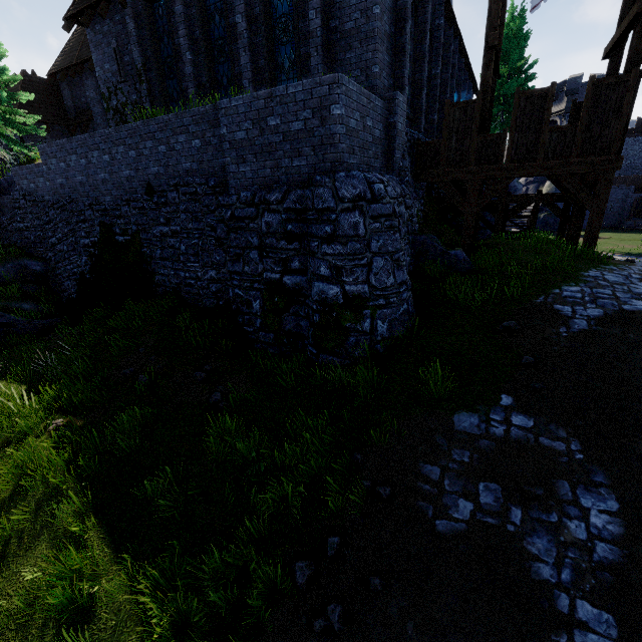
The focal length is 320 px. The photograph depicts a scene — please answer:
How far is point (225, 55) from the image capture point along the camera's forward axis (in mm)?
12727

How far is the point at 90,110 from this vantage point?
843 inches

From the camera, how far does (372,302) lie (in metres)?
7.19

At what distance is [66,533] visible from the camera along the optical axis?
4965 mm

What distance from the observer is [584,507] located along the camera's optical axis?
415cm

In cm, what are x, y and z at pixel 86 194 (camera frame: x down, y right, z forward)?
(-494, -912, 1250)

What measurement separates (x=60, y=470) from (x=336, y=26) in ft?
46.6

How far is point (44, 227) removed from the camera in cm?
1450

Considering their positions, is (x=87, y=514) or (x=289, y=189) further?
(x=289, y=189)

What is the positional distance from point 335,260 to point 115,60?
16975mm

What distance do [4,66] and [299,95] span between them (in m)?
18.2

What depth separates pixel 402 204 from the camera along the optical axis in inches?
370

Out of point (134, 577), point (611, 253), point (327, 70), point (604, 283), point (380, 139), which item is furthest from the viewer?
point (611, 253)

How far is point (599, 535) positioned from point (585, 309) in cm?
497

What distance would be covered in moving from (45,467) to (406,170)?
11833 millimetres

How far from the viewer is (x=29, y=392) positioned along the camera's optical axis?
8.38 meters

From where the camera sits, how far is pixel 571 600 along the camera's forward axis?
139 inches

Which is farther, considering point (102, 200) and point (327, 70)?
point (102, 200)

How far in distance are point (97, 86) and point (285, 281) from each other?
2297 centimetres

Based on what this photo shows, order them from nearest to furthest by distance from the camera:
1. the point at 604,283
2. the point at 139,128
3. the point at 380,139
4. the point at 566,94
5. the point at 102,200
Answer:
the point at 604,283
the point at 380,139
the point at 139,128
the point at 102,200
the point at 566,94

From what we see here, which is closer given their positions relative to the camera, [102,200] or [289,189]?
[289,189]

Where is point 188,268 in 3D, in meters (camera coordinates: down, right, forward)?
(-1.70, -4.29, 10.37)

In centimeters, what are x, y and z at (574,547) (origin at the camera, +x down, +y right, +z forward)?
(272, 305, 387)
